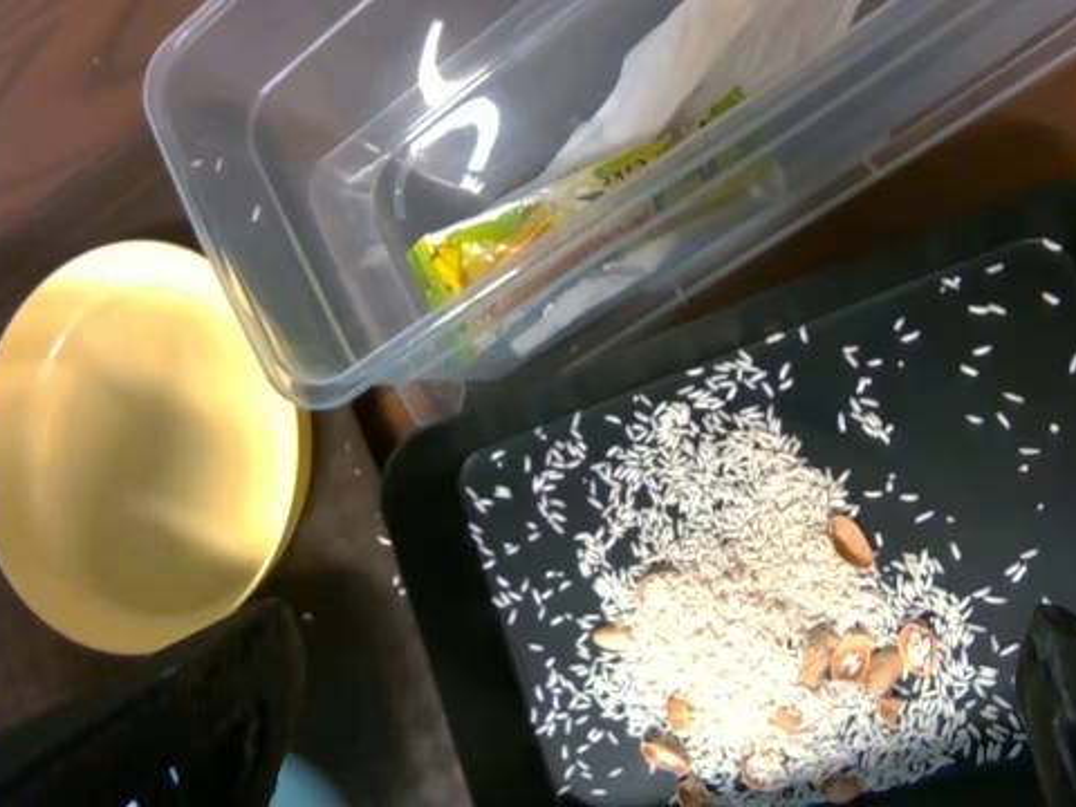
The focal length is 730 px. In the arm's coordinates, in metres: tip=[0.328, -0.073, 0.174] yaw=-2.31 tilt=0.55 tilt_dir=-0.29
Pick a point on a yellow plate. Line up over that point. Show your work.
Yellow plate: at (142, 438)
Spot straight below the gripper: (776, 523)
Offset right in the picture ≈ -0.299 m
Offset up in the picture ≈ 0.029 m
Picture right, in the arm's axes = (cos(yaw), sin(yaw)) = (cos(-2.31), sin(-2.31)) = (-0.674, -0.739)
Picture up, in the arm's axes = (-sin(yaw), cos(yaw)) = (0.739, -0.674)
Move = offset right × picture right + offset up × picture up = -0.299 × (-0.674, -0.739) + 0.029 × (0.739, -0.674) = (0.223, 0.201) m
Goal = tip + move = (0.328, -0.073) + (0.223, 0.201) = (0.551, 0.128) m
Length of the move = √(0.223² + 0.201²) = 0.300 m
Lined up before the move (within 0.02 m)? 0.300 ≥ 0.02, so no
